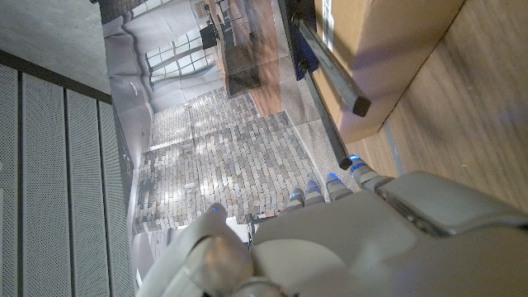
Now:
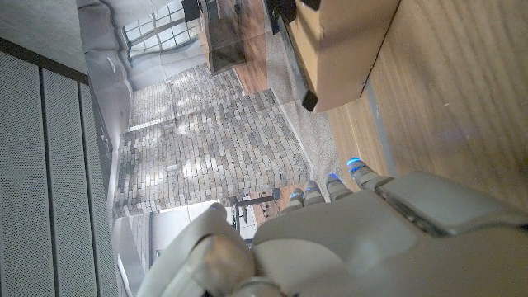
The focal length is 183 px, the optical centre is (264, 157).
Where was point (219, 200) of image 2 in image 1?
[235, 216]
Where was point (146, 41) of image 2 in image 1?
[166, 67]
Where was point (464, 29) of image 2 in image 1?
[477, 113]
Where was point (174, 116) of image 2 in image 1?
[192, 137]
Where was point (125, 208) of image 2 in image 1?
[145, 224]
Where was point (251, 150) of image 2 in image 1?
[266, 169]
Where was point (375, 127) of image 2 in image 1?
[393, 162]
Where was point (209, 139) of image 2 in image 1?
[226, 159]
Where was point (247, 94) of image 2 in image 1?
[261, 116]
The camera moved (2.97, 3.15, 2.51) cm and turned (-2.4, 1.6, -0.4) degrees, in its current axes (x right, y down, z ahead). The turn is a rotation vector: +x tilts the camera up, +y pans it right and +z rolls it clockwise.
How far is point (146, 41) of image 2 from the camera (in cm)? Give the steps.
Same point in image 1: (166, 67)
Lens distortion: small, but non-square pixels can throw off triangulation
Estimated depth: about 66.8 cm
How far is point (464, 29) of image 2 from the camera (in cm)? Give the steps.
Same point in image 1: (477, 113)
Lens distortion: small, but non-square pixels can throw off triangulation
Estimated depth: about 9.6 cm
